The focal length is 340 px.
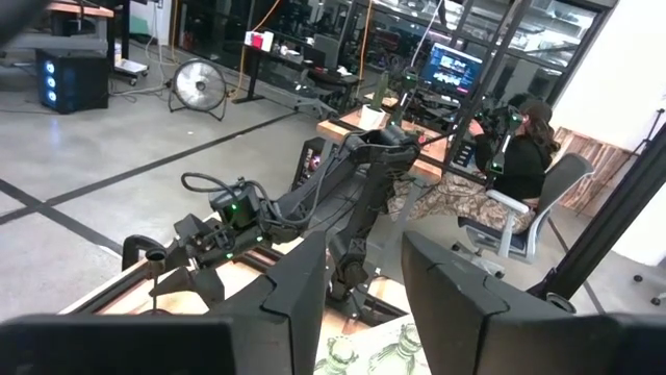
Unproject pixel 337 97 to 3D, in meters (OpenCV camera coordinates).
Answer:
(0.036, -1.354, 4.850)

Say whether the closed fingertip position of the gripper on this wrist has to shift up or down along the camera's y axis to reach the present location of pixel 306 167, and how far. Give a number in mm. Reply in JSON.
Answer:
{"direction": "up", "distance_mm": 217}

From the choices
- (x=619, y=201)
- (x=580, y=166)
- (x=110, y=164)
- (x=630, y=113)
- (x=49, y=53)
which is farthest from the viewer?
(x=630, y=113)

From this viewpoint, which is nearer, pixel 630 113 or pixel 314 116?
pixel 630 113

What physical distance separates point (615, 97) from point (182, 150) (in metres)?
4.85

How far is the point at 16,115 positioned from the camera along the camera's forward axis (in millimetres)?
2801

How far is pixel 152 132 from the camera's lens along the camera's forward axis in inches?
128.12

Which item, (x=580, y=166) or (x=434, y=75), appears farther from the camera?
(x=434, y=75)

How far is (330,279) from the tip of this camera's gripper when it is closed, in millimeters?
701

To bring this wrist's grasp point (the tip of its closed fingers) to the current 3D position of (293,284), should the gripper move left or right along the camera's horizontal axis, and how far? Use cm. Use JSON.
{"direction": "left", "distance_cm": 1.9}

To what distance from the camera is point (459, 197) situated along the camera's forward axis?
2.35m

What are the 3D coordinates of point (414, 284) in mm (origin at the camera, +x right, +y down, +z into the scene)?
(22, 26, 93)

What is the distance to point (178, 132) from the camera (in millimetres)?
3426

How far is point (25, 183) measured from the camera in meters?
2.12

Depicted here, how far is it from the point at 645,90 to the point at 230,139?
4.71m

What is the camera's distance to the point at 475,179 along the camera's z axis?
2.13m

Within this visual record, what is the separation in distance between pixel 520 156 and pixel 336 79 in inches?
121.13

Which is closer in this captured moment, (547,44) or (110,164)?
(110,164)

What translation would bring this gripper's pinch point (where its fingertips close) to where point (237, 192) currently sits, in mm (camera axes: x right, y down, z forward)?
(-173, -18, 452)

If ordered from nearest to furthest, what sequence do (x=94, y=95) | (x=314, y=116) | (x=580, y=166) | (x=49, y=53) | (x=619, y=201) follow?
(x=619, y=201) < (x=580, y=166) < (x=49, y=53) < (x=94, y=95) < (x=314, y=116)

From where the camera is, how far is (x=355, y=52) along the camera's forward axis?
4621 mm

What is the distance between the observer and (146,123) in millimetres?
3401

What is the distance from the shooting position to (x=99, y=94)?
3349mm

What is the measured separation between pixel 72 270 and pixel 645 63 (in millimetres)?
5491

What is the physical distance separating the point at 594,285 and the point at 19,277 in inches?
168.35

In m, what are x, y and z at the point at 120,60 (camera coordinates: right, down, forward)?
(-2.713, -1.647, 4.205)

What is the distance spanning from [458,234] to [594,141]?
2.86 m
